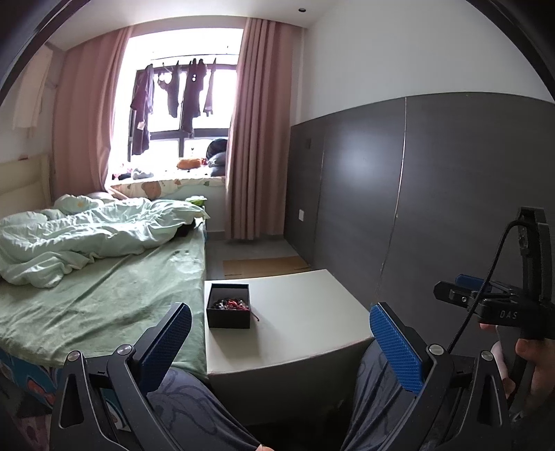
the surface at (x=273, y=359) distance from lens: 0.398 m.
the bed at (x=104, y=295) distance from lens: 0.497 m.
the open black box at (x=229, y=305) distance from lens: 0.499 m.
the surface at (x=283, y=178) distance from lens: 2.047 m.
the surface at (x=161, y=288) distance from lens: 0.593 m.
